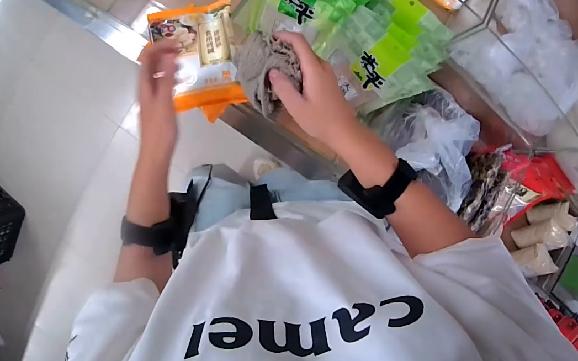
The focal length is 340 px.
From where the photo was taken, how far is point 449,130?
0.536 m

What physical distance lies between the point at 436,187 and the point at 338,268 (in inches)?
15.32

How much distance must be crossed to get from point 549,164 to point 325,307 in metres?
0.606

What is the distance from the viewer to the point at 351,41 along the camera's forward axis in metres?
0.472

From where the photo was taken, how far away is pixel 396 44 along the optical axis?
17.04 inches

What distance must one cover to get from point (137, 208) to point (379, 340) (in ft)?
0.870

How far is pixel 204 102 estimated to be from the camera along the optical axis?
438 millimetres

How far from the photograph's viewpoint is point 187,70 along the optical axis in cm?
42.9

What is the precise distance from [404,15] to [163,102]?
35.5 centimetres

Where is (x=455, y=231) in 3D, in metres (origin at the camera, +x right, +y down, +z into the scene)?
(0.185, 0.059, 0.344)

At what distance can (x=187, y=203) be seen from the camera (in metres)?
0.402

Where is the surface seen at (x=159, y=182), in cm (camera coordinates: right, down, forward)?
(-13.2, 0.3, 33.3)

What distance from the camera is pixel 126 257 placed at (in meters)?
0.328

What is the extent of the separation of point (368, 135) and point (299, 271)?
0.509 ft

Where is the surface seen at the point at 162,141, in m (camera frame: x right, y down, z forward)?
(-0.125, -0.037, 0.319)

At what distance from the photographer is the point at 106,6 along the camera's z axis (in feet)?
1.890

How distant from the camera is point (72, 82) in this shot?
3.374 ft
